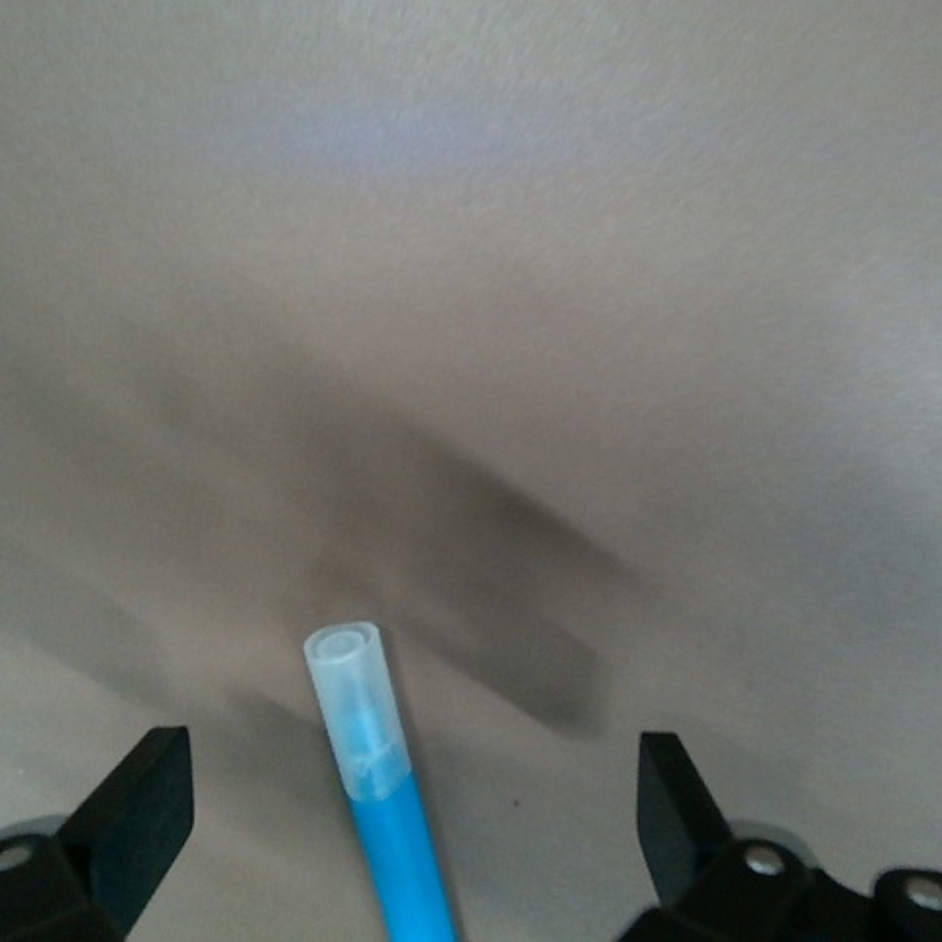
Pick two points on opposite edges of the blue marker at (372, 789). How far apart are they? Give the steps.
True size: about 1.6 cm
Opposite edges: (346, 796), (416, 778)
Apparent size = sqrt((416 - 346)^2 + (796 - 778)^2) = 72 px
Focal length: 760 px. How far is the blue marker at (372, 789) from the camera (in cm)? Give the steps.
Distance = focal length * true size / apparent size = 760 * 1.6 / 72 = 16.9 cm
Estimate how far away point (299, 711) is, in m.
0.167
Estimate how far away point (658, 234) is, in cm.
12.7
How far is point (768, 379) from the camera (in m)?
0.134
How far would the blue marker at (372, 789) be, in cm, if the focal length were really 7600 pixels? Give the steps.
Distance = focal length * true size / apparent size = 7600 * 1.6 / 72 = 168.9 cm
